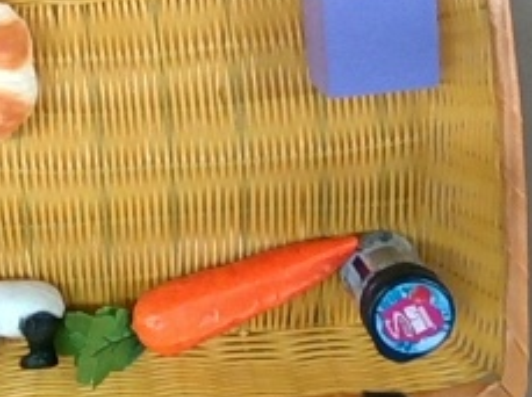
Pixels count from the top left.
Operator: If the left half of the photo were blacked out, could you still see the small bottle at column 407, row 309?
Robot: yes
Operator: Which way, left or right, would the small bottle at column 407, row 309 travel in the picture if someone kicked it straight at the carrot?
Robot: left
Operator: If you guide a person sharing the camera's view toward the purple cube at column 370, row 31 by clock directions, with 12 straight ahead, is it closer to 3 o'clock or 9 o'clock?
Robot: 3 o'clock
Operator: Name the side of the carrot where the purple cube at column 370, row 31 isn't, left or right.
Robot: left
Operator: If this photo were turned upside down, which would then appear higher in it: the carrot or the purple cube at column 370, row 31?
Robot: the carrot
